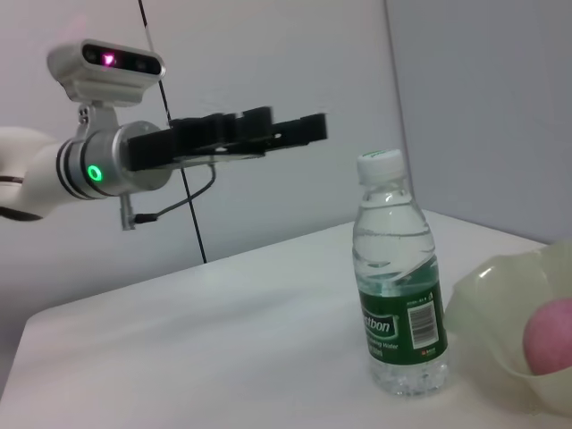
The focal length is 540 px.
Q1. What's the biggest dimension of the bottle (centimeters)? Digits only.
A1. 17.7

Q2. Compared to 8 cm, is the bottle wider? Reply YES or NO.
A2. NO

